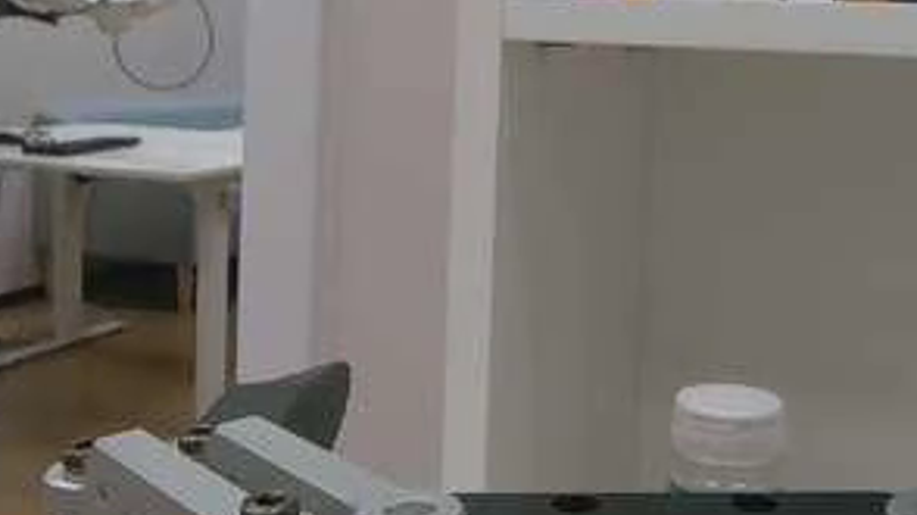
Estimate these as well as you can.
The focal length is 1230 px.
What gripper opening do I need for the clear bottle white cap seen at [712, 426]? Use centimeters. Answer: 3.9 cm
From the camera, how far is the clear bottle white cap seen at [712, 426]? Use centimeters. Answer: 42.1 cm
